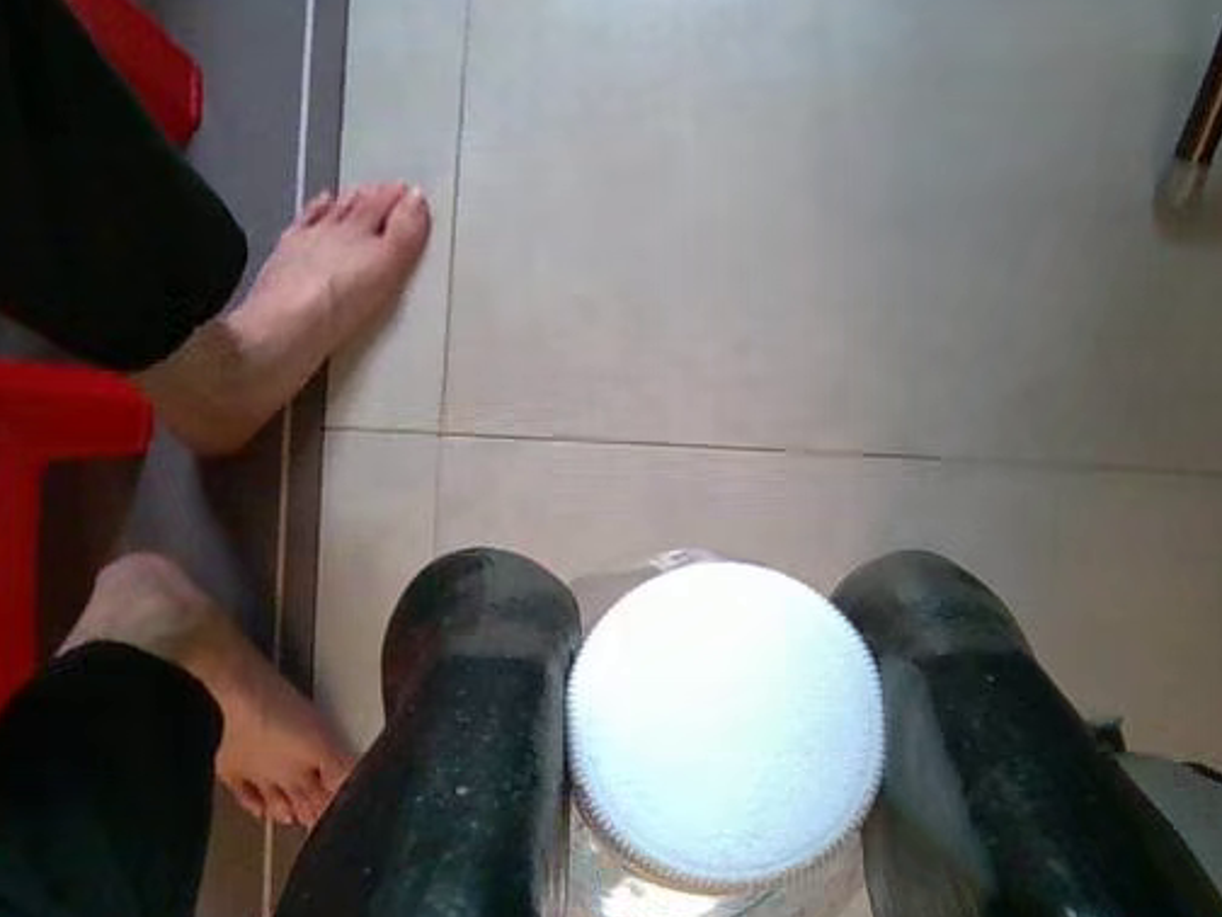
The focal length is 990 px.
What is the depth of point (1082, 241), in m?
0.622
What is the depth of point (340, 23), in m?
0.688
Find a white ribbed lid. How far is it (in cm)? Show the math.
Position in the image: (723, 702)
Opposite edges: (726, 564), (726, 889)
Apparent size = 889 − 564 = 325 px
True size ≈ 2.8 cm
Distance = focal length × true size / apparent size = 990 × 2.8 / 325 = 8.5 cm
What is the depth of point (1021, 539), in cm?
63.0
